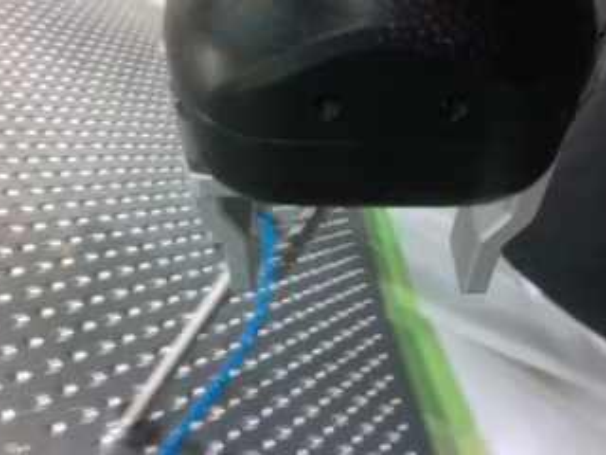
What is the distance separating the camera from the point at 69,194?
14.01 inches

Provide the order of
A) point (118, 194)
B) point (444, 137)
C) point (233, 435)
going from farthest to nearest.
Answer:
point (118, 194), point (233, 435), point (444, 137)

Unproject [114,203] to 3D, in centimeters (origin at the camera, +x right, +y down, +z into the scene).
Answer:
(-12.1, -1.5, 37.4)

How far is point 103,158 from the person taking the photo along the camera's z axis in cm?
41.2

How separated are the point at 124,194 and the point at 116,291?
0.094 m

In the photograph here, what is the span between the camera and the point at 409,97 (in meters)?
0.080

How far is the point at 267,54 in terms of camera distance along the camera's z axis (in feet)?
0.256

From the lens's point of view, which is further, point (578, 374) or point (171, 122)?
point (578, 374)

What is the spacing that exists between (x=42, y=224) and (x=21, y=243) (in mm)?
22

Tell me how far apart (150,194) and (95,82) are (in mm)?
148

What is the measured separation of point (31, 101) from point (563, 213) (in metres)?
0.684

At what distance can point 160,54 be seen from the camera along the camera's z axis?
629mm

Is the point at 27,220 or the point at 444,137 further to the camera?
the point at 27,220

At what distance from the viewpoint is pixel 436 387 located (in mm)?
415

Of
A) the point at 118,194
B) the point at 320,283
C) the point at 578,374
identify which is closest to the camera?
the point at 118,194

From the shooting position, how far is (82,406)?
0.249 metres

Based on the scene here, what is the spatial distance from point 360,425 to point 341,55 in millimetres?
298

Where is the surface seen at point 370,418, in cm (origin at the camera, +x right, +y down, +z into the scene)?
(4.1, 11.6, 34.7)

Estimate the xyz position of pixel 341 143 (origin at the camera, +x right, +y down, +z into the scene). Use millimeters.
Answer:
(6, -13, 86)

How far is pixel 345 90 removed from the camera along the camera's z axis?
80mm

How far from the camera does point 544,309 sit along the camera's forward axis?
745mm

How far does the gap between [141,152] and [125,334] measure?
0.622ft

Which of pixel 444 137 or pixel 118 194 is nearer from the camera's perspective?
pixel 444 137
